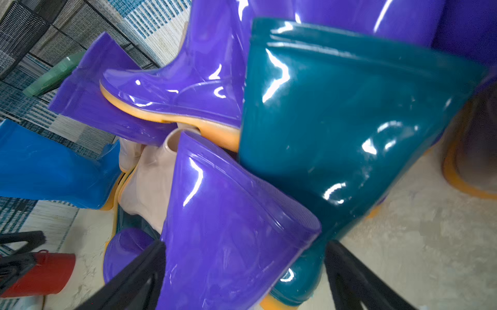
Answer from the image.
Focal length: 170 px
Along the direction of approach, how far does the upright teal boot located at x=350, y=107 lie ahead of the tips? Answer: 68 mm
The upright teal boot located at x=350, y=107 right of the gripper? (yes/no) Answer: yes
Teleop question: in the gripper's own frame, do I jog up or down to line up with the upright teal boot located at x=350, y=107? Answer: up
